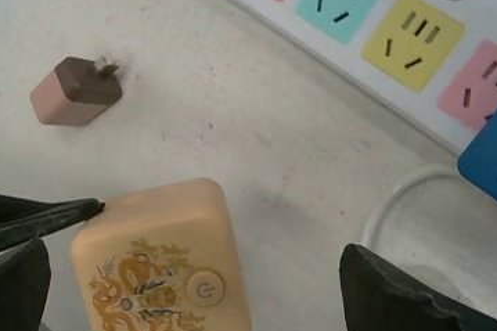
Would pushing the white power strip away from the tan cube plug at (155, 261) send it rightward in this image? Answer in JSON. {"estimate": "yes"}
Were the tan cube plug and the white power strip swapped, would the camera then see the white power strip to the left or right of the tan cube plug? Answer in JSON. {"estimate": "left"}
